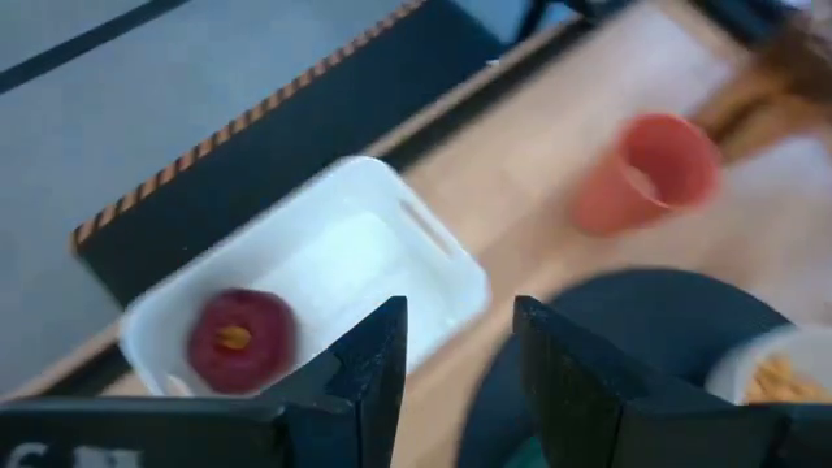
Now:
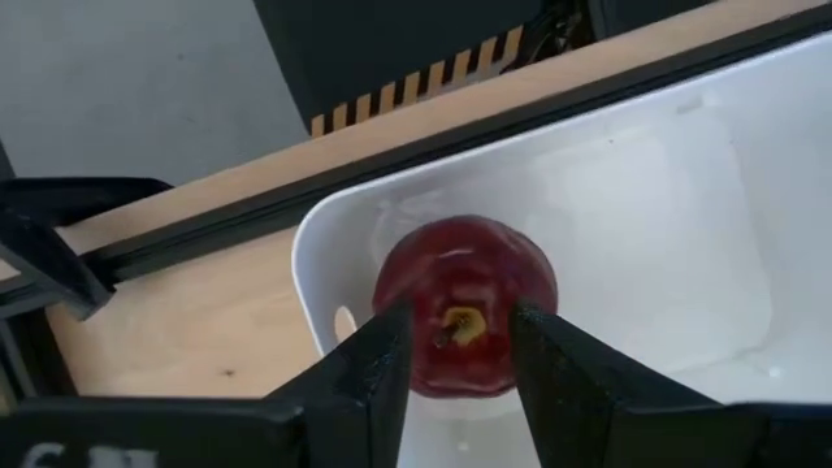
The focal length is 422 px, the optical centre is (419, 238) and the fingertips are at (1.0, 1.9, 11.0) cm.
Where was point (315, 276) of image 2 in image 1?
[147, 352]
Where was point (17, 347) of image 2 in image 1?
out of view
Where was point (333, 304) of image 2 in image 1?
[163, 371]
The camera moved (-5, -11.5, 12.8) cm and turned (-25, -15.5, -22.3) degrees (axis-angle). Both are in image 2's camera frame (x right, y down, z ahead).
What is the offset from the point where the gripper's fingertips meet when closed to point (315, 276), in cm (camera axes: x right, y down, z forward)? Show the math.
Same point in image 1: (147, 352)
Lens distortion: small
Without the rotation = (147, 352) rotated by (25, 15.5, 22.3) degrees = (296, 85)
Parallax in y = 85 - 276 = -191 px
Pixels from centre = 85 - 238 = -153 px
Depth = (focal length * move down - pixels from centre * move ahead) / parallax = (422 * (-11.5) - (-153) * 12.8) / (-191) = (-4853 - (-1958.4)) / (-191) = -2894.6 / (-191) = 15.2 cm
Right of the camera = (x - centre x) * depth / focal length = (315 - 419) * 15.2 / 422 = -3.7 cm
Down from the camera = (y - centre y) * depth / focal length = (276 - 238) * 15.2 / 422 = 1.4 cm
From the fingertips = (right, down, depth) - fingertips = (-3.7, 1.4, 15.2) - (1.0, 1.9, 11.0) = (-4.7, -0.5, 4.2) cm
Would the fingertips close on that exact spot? no
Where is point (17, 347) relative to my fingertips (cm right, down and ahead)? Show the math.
Same point in image 1: out of view, so can't triangulate
Estimated depth ~ 22.8 cm
Right of the camera ~ -22.0 cm
Down from the camera ~ 6.0 cm
From the fingertips = (right, down, depth) - fingertips = (-22.0, 6.0, 22.8) - (1.0, 1.9, 11.0) = (-23.0, 4.1, 11.8) cm
Would the fingertips close on that exact spot? no
